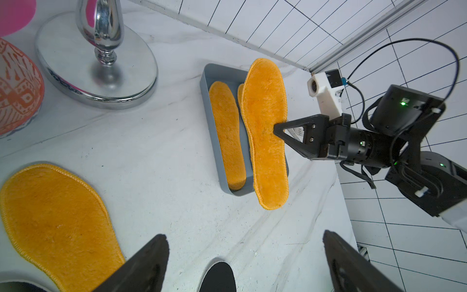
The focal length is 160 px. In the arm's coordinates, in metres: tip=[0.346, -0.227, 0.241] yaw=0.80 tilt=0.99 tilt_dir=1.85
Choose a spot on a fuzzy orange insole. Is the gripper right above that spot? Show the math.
Fuzzy orange insole: at (263, 104)
Where the gripper would land: (157, 219)
Error right in the picture ≈ 0.106 m
Error up in the picture ≈ 0.165 m
Picture right, in the arm's axes = (cos(yaw), sin(yaw)) = (cos(0.80), sin(0.80)) = (0.697, 0.717)
Picture up, in the arm's axes = (-sin(yaw), cos(yaw)) = (-0.717, 0.697)
Move = error right × picture right + error up × picture up = 0.106 × (0.697, 0.717) + 0.165 × (-0.717, 0.697) = (-0.044, 0.191) m
Target = tip + move = (0.346, -0.227) + (-0.044, 0.191) = (0.302, -0.036) m
Length of the move = √((-0.044)² + 0.191²) = 0.196 m
Lined up (within 0.02 m)? 0.196 ≥ 0.02, so no
